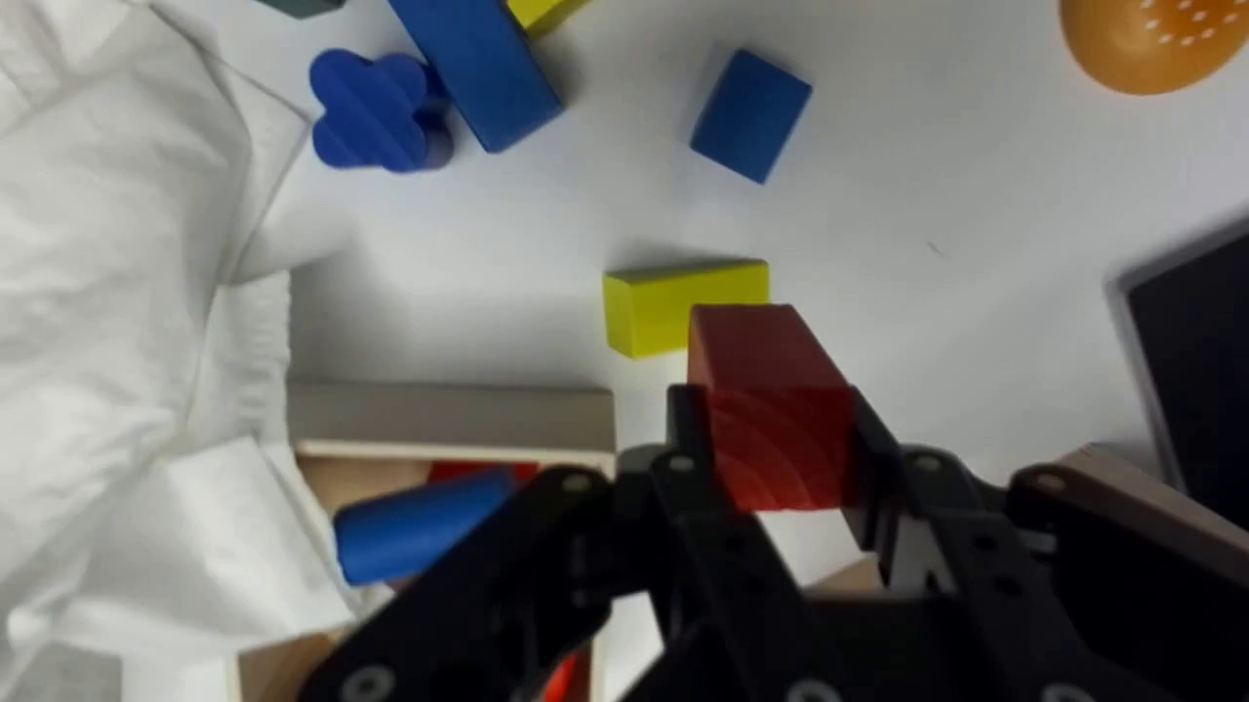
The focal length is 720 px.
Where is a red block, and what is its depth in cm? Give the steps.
Pixel: (765, 371)
Edges: (707, 408), (851, 406)
Apparent span = √((851 − 707)² + (408 − 406)²) = 144 px
Actual span ≈ 3.0 cm
Depth = focal length × actual span ÷ apparent span = 720 × 3.0 ÷ 144 = 15.0 cm
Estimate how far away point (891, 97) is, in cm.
25.7
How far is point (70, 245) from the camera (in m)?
0.214
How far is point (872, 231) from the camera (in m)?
0.272
